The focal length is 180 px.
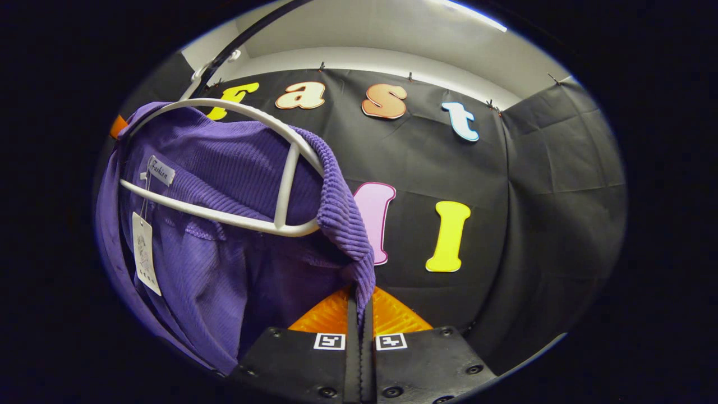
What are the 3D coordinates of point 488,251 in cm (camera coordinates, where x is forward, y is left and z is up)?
(60.4, -55.2, -21.8)

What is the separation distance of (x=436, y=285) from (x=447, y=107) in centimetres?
91.6

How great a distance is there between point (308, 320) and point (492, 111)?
132.7cm

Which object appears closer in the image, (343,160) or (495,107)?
(343,160)

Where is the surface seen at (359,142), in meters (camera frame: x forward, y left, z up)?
(0.622, 0.001, 0.267)

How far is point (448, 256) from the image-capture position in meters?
0.584

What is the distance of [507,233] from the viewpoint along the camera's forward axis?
24.40 inches

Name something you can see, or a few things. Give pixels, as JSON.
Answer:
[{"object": "white hanger", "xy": [287, 187]}, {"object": "rail", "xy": [244, 37]}]

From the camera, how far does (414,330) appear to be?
2.76 inches

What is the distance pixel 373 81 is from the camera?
68.3cm

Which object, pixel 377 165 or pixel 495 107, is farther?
pixel 495 107

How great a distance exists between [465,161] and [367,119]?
458 mm

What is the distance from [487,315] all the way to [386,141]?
101.0 cm

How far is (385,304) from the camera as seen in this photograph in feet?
0.338

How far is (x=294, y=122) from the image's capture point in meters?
0.610

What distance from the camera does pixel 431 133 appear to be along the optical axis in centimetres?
65.8

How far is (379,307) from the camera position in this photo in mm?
100
